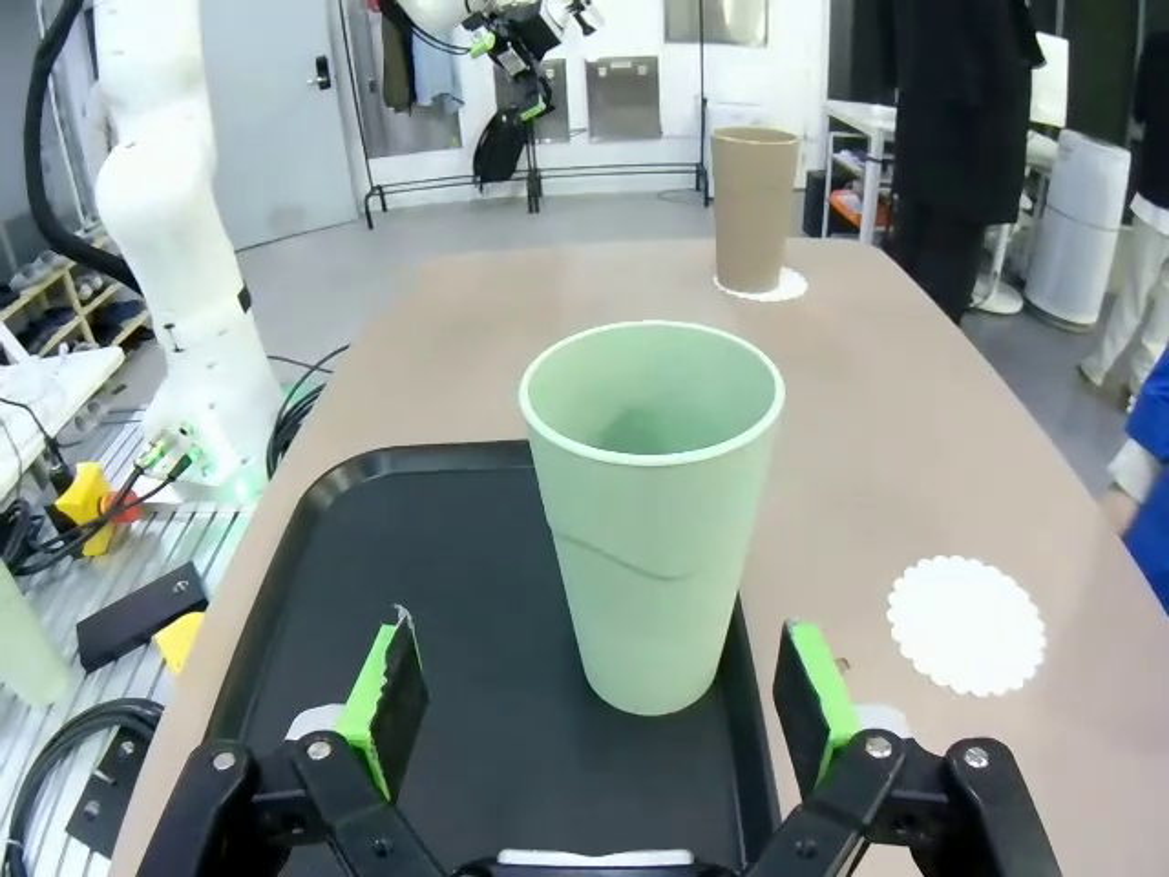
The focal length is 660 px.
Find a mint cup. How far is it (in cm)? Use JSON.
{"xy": [651, 419], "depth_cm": 26.9}
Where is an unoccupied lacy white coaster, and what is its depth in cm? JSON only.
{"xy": [972, 631], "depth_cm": 30.9}
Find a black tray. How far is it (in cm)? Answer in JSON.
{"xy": [525, 762], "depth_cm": 27.3}
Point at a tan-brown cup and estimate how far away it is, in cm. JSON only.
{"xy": [757, 159], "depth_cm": 54.4}
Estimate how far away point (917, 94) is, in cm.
159.8
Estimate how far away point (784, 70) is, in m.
3.27
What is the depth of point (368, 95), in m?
3.32
